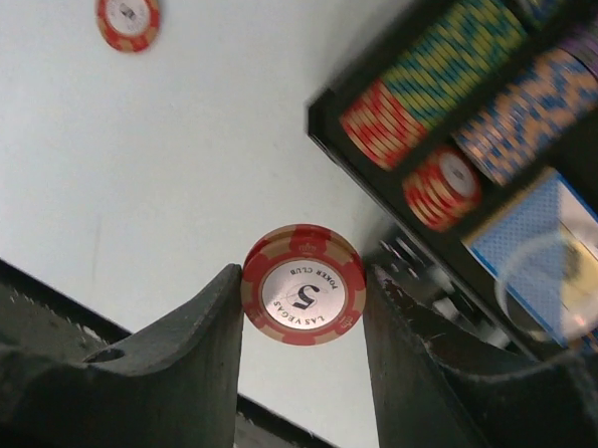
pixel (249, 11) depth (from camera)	273 mm
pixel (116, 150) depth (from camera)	303 mm
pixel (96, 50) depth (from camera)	283 mm
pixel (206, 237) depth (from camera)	320 mm
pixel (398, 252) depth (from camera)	271 mm
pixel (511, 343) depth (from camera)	295 mm
